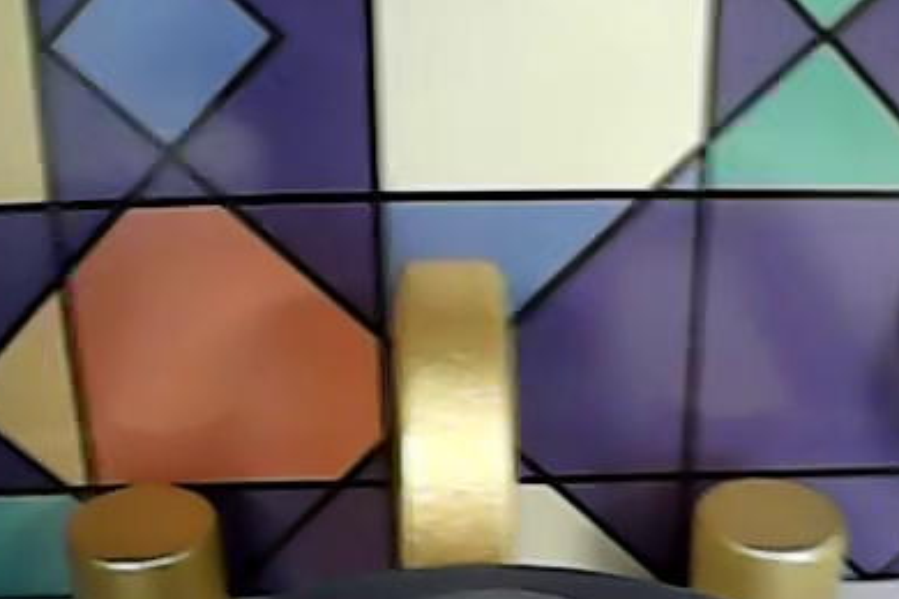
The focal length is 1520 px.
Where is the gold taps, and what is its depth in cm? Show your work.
Position in the image: (455, 415)
Edges: (394, 415), (514, 412)
Size in pixels = √((514 - 394)² + (415 - 412)²) = 120 px
Physical size ≈ 1.5 cm
Distance = focal length × physical size / size in pixels = 1520 × 1.5 / 120 = 19.0 cm
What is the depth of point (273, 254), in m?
0.245
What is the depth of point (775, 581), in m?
0.240
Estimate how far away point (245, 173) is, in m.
0.237
